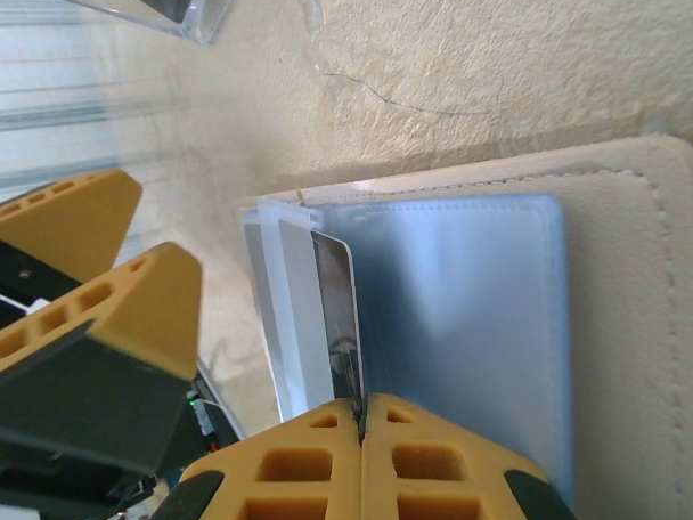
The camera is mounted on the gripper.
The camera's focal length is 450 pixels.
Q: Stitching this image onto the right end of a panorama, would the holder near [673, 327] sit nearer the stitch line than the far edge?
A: no
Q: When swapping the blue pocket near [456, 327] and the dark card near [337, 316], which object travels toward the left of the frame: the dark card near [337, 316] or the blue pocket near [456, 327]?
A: the blue pocket
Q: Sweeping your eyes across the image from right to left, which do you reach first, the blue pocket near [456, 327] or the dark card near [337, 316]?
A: the blue pocket
